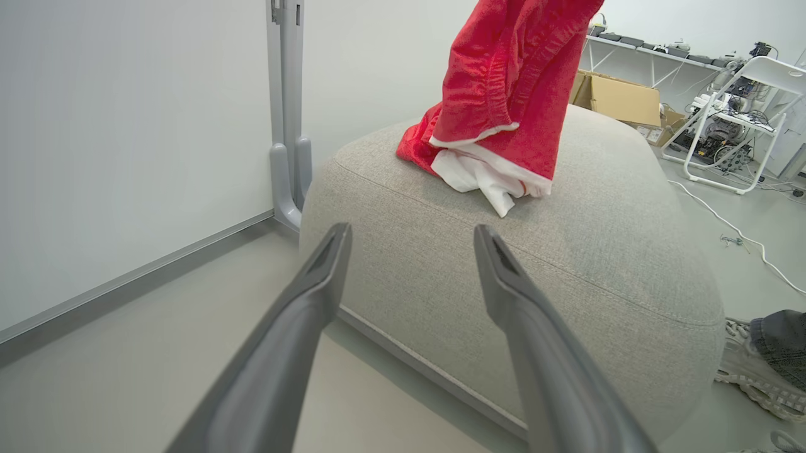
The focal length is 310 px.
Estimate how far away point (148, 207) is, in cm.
48.5
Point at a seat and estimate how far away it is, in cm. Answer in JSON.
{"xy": [420, 268], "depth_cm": 37.3}
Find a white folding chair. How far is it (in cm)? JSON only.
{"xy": [743, 119], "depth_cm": 202.1}
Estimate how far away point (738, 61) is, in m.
2.234
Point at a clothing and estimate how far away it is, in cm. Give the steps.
Location: (503, 95)
Endpoints: (449, 53), (565, 115)
Apparent size = sqrt((565 - 449)^2 + (115 - 53)^2) = 132 px
Real size ≈ 12.9 cm
Depth = focal length * real size / apparent size = 310 * 12.9 / 132 = 30.3 cm
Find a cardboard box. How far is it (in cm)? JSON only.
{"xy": [618, 97], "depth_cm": 153.0}
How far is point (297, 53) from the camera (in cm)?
60.4
